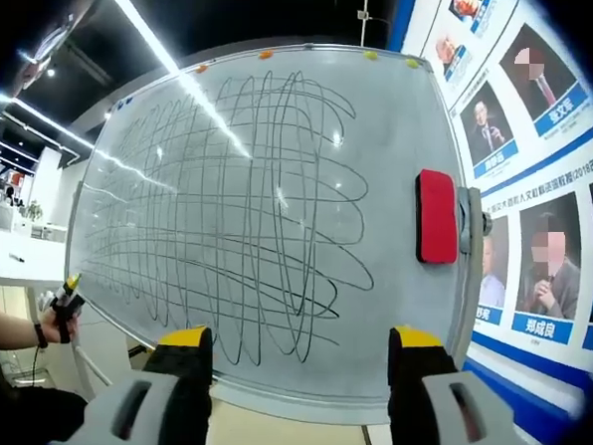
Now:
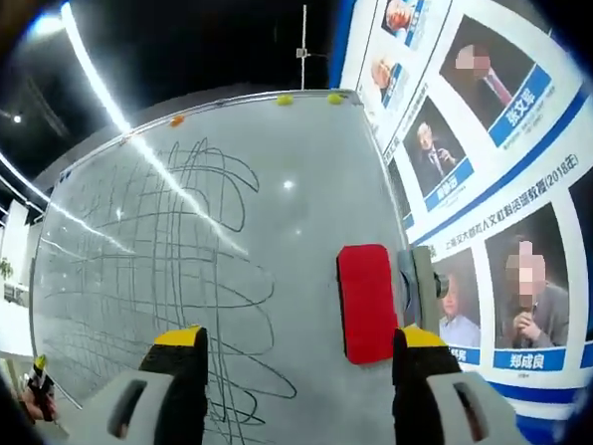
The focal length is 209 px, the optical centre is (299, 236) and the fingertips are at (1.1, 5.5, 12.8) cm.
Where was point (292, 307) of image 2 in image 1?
[380, 208]
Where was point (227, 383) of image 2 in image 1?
[312, 272]
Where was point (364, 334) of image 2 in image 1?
[435, 238]
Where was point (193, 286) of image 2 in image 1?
[294, 181]
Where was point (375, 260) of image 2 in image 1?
[444, 185]
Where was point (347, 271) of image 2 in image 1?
[424, 188]
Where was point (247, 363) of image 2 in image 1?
[335, 252]
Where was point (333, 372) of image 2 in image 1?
[406, 270]
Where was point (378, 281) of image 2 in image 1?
[445, 202]
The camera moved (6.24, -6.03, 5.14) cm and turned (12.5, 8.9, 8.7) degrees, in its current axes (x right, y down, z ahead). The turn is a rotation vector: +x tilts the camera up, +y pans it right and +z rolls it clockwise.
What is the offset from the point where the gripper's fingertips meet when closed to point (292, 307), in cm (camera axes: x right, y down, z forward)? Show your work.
In image 1: (380, 208)
Lens distortion: too large to triangulate
Depth ≈ 19.3 cm
Right of the camera ≈ -0.7 cm
Down from the camera ≈ 6.7 cm
Offset = (right, down, depth) − fingertips = (-0.7, 6.7, 19.3) − (1.1, 5.5, 12.8) = (-1.8, 1.2, 6.5) cm
If I closed now, would that point be between the fingertips? no
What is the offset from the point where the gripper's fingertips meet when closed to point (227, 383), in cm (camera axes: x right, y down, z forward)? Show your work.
In image 1: (312, 272)
Lens distortion: too large to triangulate
Depth ≈ 16.4 cm
Right of the camera ≈ -7.3 cm
Down from the camera ≈ 14.9 cm
Offset = (right, down, depth) − fingertips = (-7.3, 14.9, 16.4) − (1.1, 5.5, 12.8) = (-8.4, 9.4, 3.6) cm
If I closed now, would that point be between the fingertips? no
